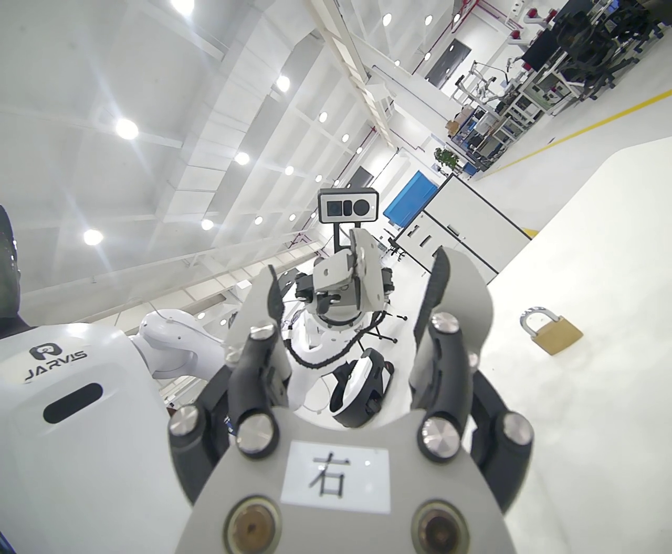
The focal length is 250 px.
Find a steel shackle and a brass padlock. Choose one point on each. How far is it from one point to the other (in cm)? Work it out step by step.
Steel shackle: at (537, 308), depth ≈ 28.7 cm
Brass padlock: at (558, 333), depth ≈ 28.0 cm
Offset in the image plane ≈ 3.5 cm
Depth offset = 28.7 − 28.0 = 0.7 cm
Distance = √(offset in the image plane² + depth offset²) = √(3.5² + 0.7²) = 3.6 cm
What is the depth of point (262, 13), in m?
2.624
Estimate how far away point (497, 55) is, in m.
4.873
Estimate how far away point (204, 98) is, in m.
2.966
